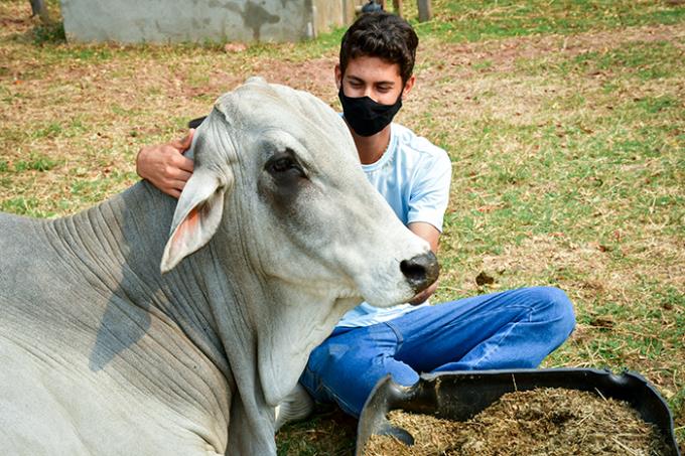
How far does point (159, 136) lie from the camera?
24.2 feet

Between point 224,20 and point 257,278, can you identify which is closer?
point 257,278

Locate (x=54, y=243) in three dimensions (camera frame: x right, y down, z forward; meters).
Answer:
(-0.88, 0.05, 2.52)

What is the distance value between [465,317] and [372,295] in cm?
117

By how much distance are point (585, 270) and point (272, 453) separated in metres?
2.66

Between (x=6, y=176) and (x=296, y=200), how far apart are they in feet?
15.1

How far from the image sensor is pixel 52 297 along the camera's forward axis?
2398 mm

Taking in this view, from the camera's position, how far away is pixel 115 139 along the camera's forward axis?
730cm

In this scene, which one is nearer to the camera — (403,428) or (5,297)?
(5,297)

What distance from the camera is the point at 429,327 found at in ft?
11.1

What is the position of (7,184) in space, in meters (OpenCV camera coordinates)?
(-2.50, -0.32, 6.12)

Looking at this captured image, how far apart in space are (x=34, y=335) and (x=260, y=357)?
0.69 m

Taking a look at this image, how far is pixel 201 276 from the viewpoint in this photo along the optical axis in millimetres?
2594

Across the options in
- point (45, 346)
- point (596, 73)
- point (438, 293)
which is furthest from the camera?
point (596, 73)

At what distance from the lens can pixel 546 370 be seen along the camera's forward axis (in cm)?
310

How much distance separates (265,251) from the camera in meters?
2.50

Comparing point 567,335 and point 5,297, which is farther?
point 567,335

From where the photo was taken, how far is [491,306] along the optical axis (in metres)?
3.44

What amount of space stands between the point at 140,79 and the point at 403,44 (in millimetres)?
6738

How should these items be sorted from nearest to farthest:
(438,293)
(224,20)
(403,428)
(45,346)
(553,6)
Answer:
(45,346)
(403,428)
(438,293)
(224,20)
(553,6)

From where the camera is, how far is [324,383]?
3367 mm

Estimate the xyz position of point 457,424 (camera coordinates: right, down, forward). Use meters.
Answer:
(0.44, 0.75, 3.14)

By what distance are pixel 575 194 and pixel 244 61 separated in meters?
5.70
